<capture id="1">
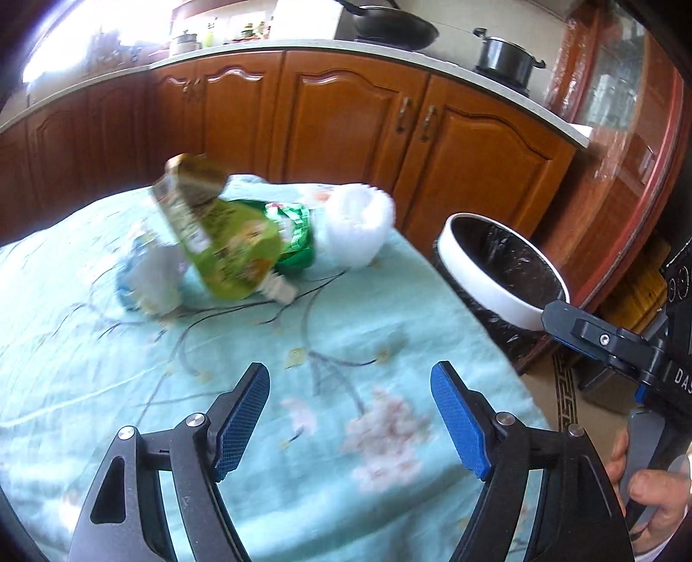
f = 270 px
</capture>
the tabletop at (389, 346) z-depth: 193 millimeters
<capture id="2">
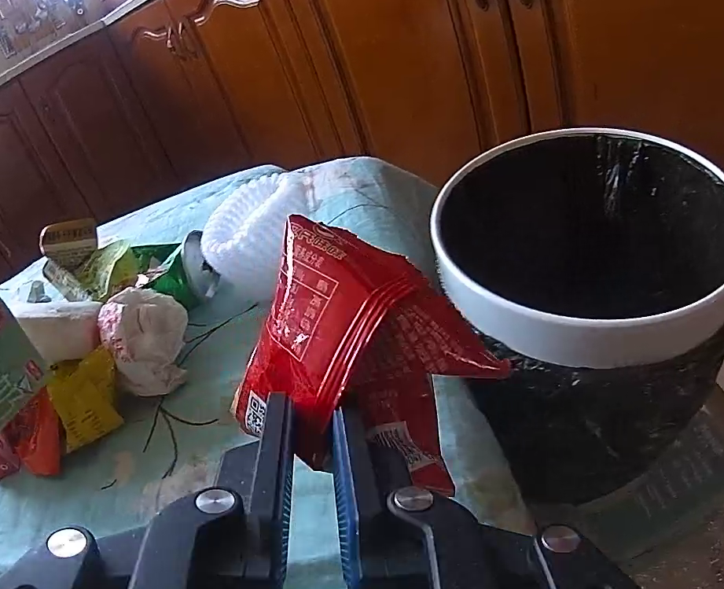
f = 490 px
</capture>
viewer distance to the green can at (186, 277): 296 millimeters
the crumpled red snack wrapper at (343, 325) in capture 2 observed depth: 114 millimeters
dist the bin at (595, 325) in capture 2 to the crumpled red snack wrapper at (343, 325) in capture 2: 129 millimeters
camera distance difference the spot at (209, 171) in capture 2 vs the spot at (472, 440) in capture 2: 1275 millimeters
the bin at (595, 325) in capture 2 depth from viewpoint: 190 millimeters
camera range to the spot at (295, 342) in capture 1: 180 millimeters
